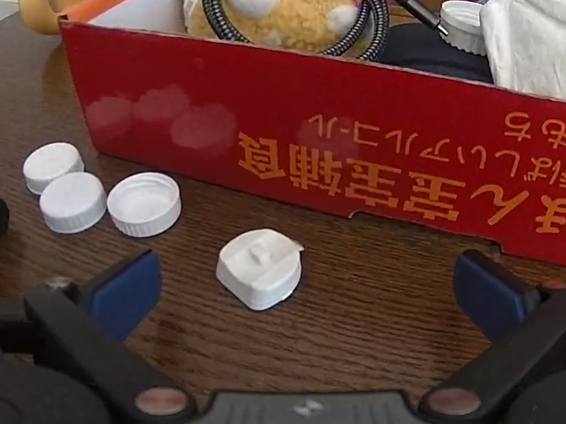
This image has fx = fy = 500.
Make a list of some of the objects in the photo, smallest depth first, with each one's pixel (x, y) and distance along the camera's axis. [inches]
1. white round bottle cap: [262, 268]; 6.3 in
2. white round bottle cap: [147, 204]; 7.4 in
3. white round bottle cap: [74, 202]; 7.4 in
4. white round bottle cap: [48, 162]; 8.2 in
5. white round bottle cap: [461, 19]; 9.3 in

